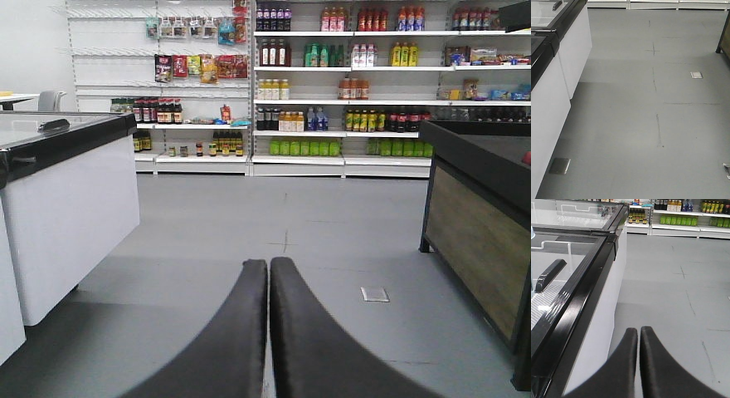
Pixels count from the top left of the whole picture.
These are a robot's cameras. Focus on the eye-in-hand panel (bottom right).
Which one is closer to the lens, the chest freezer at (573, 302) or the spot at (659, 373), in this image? The spot at (659, 373) is the nearer one.
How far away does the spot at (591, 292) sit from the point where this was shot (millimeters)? I'd say 490 millimeters.
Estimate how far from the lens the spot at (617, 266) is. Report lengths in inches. Roughly 47.1 inches from the viewpoint.
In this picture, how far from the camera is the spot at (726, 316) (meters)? The depth is 1.789 meters.
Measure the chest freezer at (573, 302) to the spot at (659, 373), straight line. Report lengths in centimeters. 39.9 centimeters
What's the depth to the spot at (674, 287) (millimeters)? The depth is 2189 millimeters.
